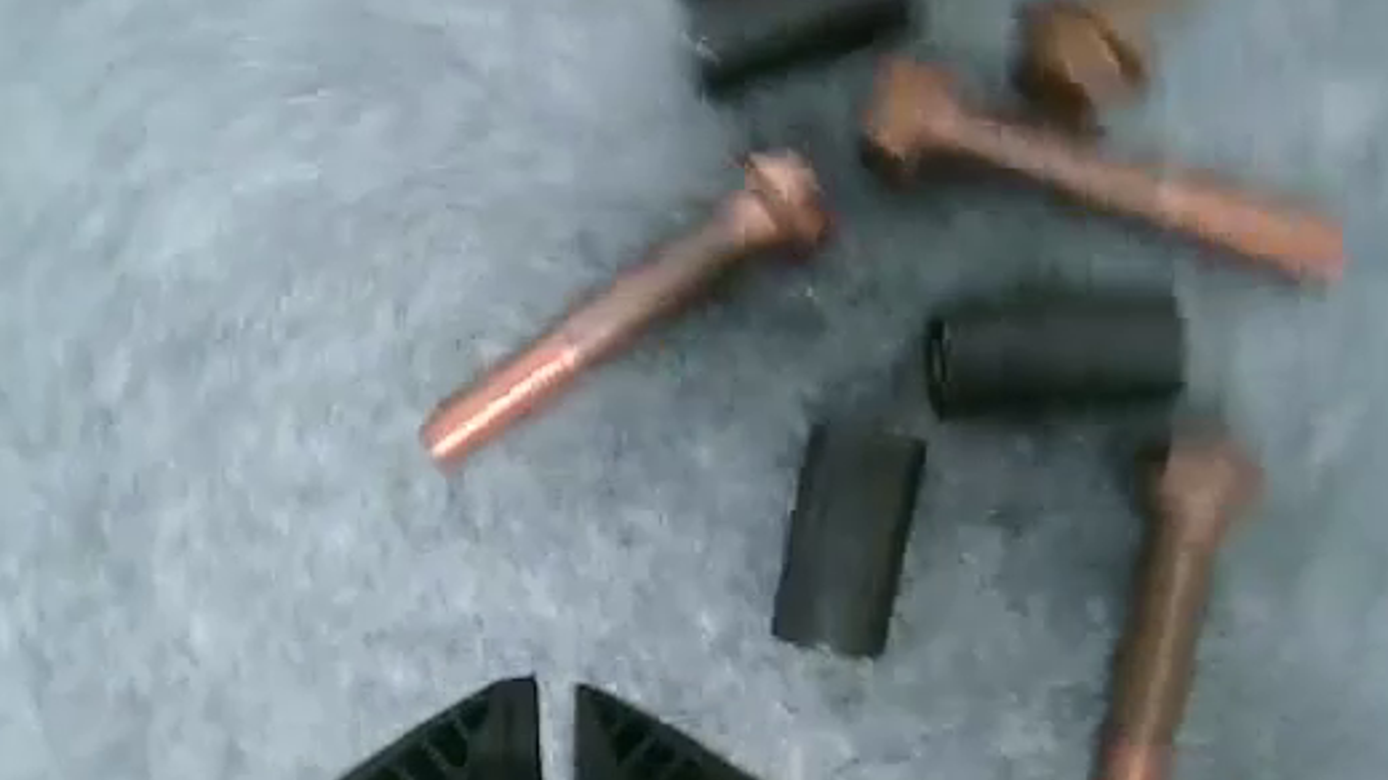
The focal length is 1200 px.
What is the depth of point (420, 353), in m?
0.204
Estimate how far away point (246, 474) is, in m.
0.209
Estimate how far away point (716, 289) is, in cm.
19.6
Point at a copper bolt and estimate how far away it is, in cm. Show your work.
Pixel: (631, 311)
Endpoints: (430, 416), (814, 180)
Apparent size = √((814 − 430)² + (416 − 180)²) = 451 px
Actual size ≈ 7.2 cm
Distance = focal length × actual size / apparent size = 1200 × 7.2 / 451 = 19.2 cm
